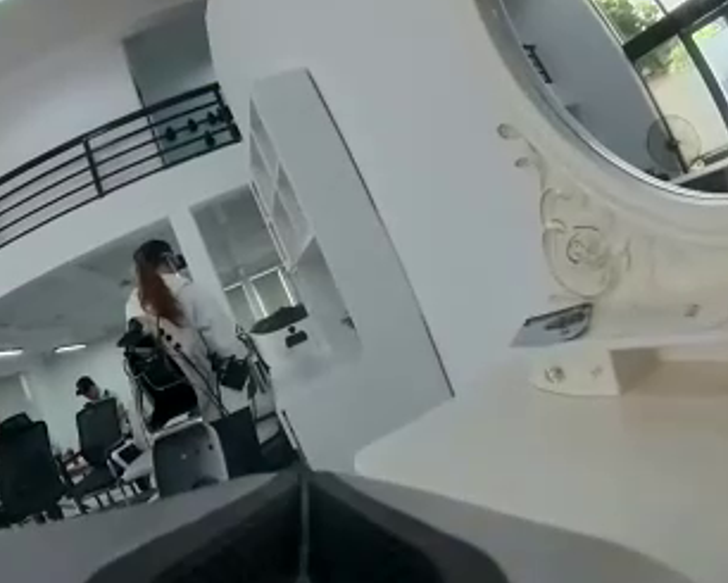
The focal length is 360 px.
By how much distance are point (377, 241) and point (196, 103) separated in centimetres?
316.0

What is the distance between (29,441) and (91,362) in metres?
1.608

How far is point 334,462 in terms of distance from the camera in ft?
3.883

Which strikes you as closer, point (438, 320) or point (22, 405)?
point (438, 320)

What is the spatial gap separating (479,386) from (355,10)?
0.970 meters

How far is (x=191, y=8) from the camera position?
3.164 m

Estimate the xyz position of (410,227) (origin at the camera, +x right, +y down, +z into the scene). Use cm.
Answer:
(15.0, -20.4, 114.5)

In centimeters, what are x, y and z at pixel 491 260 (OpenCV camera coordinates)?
(30.4, -7.3, 84.9)

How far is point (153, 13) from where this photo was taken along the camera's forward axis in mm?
2969

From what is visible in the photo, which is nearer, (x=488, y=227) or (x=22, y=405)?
(x=488, y=227)

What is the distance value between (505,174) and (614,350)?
0.408m

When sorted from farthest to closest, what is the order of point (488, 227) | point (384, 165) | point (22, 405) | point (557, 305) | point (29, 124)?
point (22, 405), point (29, 124), point (384, 165), point (488, 227), point (557, 305)

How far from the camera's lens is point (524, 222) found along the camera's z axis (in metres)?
0.694

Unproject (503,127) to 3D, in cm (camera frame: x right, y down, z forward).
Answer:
(22.3, -25.3, 52.9)

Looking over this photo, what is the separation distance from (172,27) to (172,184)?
6.800ft

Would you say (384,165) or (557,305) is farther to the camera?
(384,165)

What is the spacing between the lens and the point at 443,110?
0.757 metres

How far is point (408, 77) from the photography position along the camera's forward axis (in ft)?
2.629

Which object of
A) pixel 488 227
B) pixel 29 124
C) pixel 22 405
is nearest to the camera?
pixel 488 227

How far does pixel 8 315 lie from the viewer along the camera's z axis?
2.898 metres

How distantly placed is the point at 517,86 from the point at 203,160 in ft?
11.155

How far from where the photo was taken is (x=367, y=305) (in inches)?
49.27

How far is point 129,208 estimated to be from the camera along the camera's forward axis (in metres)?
2.961
